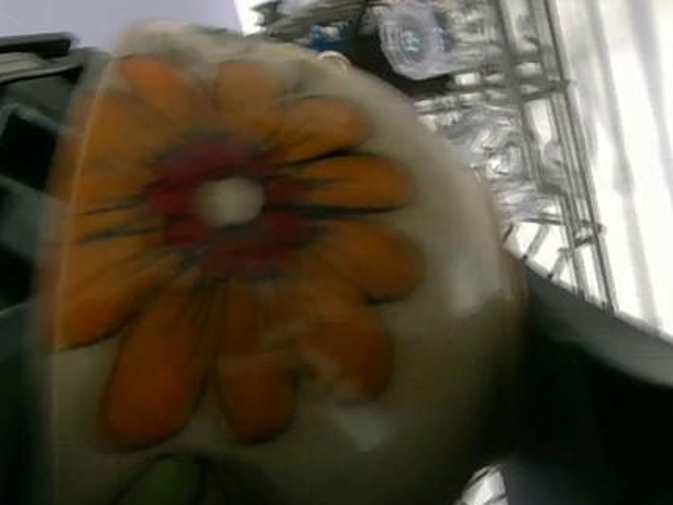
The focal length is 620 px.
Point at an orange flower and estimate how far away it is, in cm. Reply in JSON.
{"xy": [225, 242], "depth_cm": 7.5}
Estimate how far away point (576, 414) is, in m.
0.08
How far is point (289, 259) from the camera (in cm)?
7.7
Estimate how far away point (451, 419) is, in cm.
8.2
